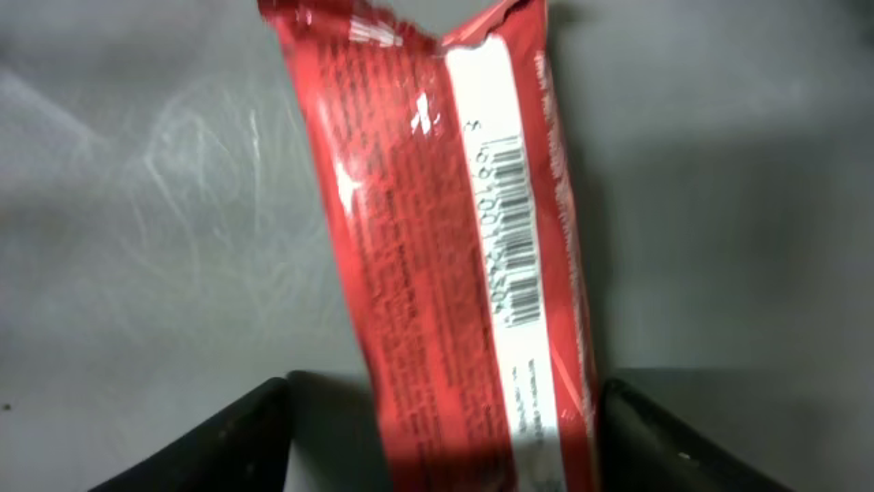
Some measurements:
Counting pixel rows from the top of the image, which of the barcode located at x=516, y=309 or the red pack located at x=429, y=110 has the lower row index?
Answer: the red pack
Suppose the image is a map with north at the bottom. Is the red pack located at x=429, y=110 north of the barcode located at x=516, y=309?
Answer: no
